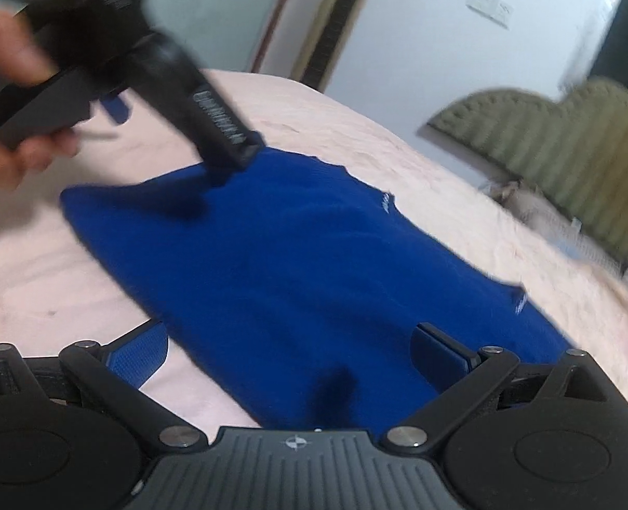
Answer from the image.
Please tell me the depth of the surface at (592, 224) as seen from the camera. Tell me briefly. -> About 48.3 inches.
i need the depth for the surface at (201, 472)
Tell me briefly. -> Roughly 1.9 inches from the viewpoint.
Give the depth of the surface at (466, 74) relative to the camera. Tell me briefly. -> 48.2 inches from the camera.
